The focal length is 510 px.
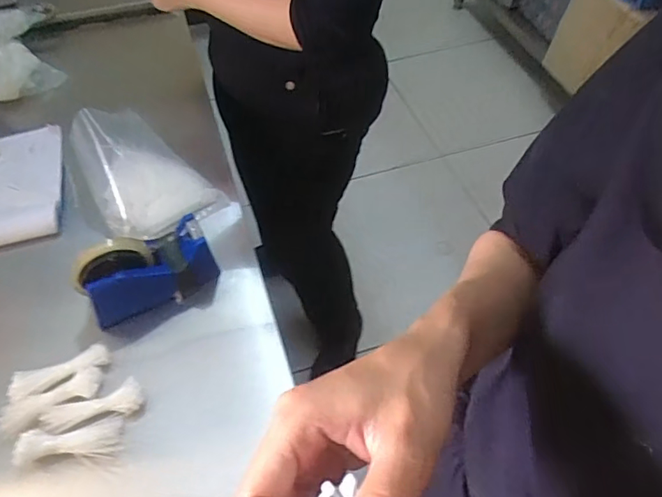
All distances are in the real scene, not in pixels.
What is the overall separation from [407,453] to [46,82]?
937 millimetres

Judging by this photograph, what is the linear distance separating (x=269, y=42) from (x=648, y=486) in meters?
0.63

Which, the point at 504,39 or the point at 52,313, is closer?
the point at 52,313

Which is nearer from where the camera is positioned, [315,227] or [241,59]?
[241,59]

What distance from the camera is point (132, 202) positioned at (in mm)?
686

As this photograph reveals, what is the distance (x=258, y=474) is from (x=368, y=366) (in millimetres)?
63

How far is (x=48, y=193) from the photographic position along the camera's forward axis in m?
0.70

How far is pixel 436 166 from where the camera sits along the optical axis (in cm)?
170.4

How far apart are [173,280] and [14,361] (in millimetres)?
761

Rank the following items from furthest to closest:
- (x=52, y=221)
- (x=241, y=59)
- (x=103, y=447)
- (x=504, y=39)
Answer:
(x=504, y=39) → (x=241, y=59) → (x=52, y=221) → (x=103, y=447)

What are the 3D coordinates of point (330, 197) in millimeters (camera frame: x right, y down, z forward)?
(-4, -120, 1156)

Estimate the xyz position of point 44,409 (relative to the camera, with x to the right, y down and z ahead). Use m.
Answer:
(-0.308, 0.171, 0.545)

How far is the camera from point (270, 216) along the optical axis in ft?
3.85

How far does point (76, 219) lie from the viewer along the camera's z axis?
0.70 m

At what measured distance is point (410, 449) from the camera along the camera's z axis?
20.2 cm

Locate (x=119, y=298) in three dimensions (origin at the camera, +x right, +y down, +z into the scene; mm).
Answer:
(-254, 59, 599)

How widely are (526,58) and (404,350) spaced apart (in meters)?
2.26

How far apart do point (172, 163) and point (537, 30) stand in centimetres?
181.5

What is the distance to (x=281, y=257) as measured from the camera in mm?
1243

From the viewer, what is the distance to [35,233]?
2.207ft

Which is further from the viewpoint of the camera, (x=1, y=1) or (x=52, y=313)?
(x=52, y=313)

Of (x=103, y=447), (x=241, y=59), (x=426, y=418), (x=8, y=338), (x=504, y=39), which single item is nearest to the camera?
(x=426, y=418)

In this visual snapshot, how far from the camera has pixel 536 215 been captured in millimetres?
356
